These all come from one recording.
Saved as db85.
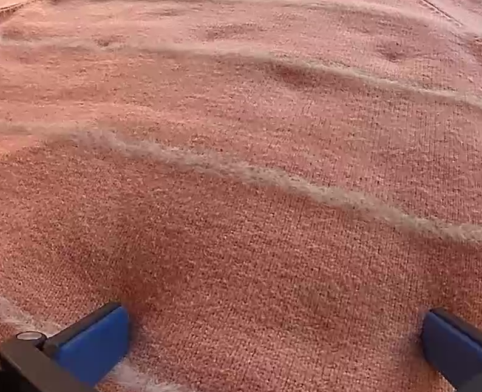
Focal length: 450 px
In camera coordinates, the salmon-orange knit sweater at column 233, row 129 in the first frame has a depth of 202 mm.
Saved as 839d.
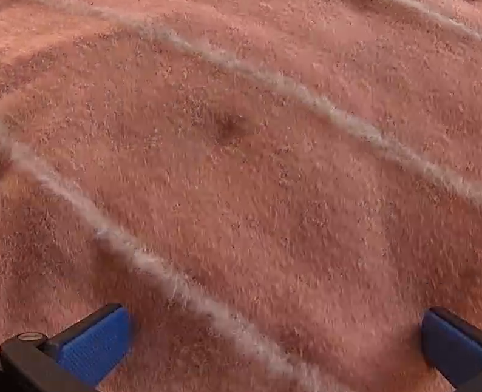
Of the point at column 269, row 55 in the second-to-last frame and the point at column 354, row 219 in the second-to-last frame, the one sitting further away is the point at column 269, row 55 in the second-to-last frame.
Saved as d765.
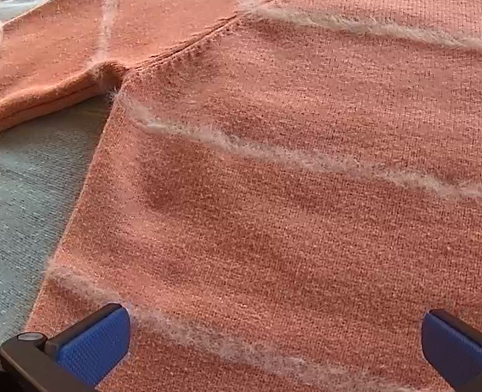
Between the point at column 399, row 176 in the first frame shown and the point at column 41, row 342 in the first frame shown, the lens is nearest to the point at column 41, row 342 in the first frame shown.
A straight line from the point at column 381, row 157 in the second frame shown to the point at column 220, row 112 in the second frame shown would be 68 mm long.
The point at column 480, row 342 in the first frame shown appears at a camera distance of 92 mm.
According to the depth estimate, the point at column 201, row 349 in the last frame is 178 mm from the camera.
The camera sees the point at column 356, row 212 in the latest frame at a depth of 186 mm.
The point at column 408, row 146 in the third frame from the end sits 193 mm from the camera.
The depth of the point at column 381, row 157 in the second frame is 170 mm.
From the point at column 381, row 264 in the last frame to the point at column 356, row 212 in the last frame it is 25 mm.
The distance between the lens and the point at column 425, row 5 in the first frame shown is 310 mm.
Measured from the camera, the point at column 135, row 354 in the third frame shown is 184 mm away.
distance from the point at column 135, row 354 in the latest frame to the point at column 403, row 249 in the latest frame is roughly 121 mm
